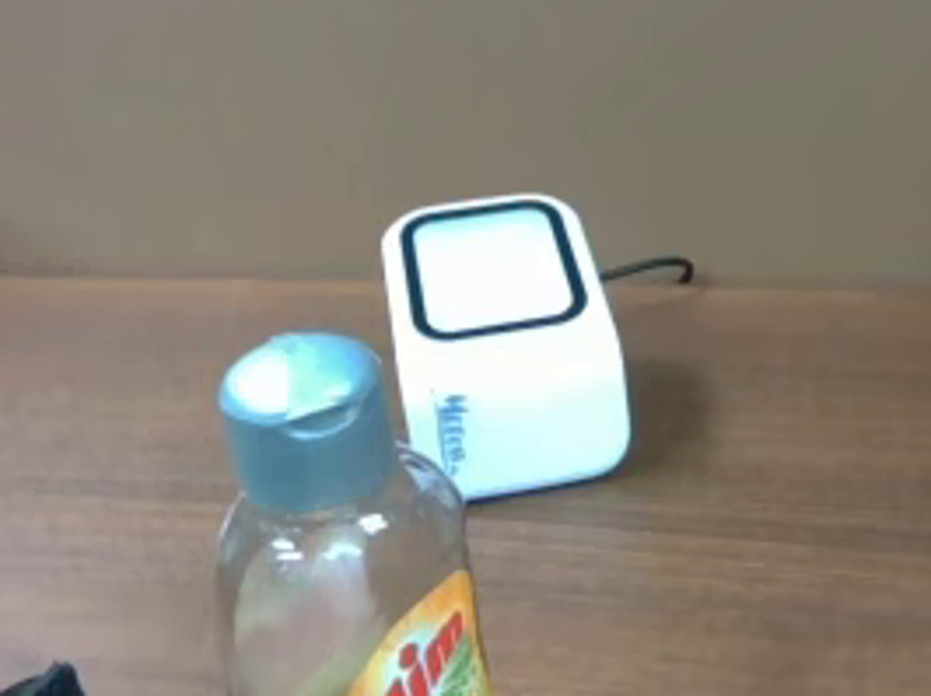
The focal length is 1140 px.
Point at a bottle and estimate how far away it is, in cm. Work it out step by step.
Position in the image: (344, 578)
Edges: (228, 669), (477, 626)
Size in the image = sqrt((477 - 228)**2 + (669 - 626)**2) = 253 px
Physical size ~ 5.2 cm
Depth = focal length * physical size / size in the image = 1140 * 5.2 / 253 = 23.4 cm
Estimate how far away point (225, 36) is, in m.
0.636
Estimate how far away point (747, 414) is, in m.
0.512
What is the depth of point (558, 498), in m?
0.461
